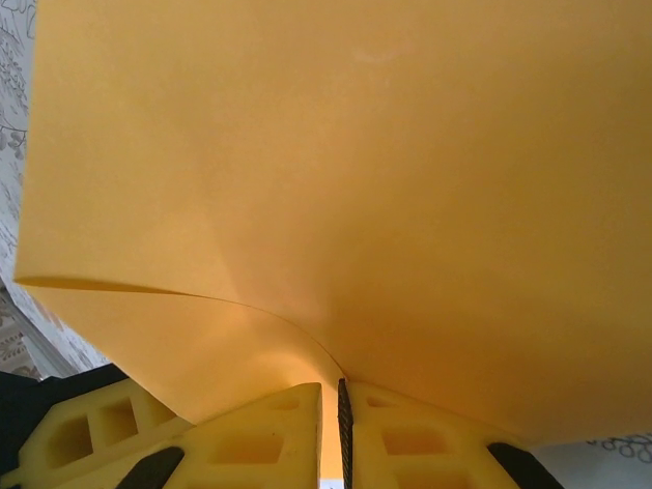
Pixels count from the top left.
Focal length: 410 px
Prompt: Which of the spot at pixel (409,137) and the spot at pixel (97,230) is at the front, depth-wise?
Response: the spot at pixel (409,137)

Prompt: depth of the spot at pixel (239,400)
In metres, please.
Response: 0.098 meters

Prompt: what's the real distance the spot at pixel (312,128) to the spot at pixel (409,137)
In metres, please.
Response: 0.018 meters

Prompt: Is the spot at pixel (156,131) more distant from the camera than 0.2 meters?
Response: no

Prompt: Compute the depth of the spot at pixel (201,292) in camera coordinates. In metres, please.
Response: 0.096 meters

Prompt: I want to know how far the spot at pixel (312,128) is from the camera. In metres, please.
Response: 0.069 meters

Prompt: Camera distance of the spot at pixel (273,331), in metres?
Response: 0.093 meters

